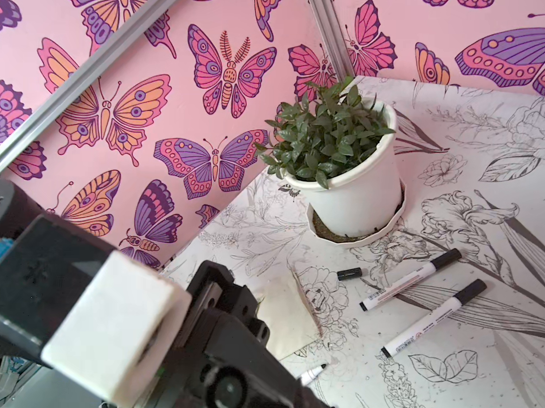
If a cloth were dragged sideways across the view toward the left, which would be the final one it met, the black cap at (476, 288) or the potted plant?
Answer:
the potted plant
If the robot clears objects from right to left in the image, which does it pick first, the black cap at (476, 288) or the potted plant?
Answer:
the black cap
If you slide a card upward over the picture from the bottom, which of the black cap at (476, 288) or the potted plant disappears later?
Answer:
the potted plant
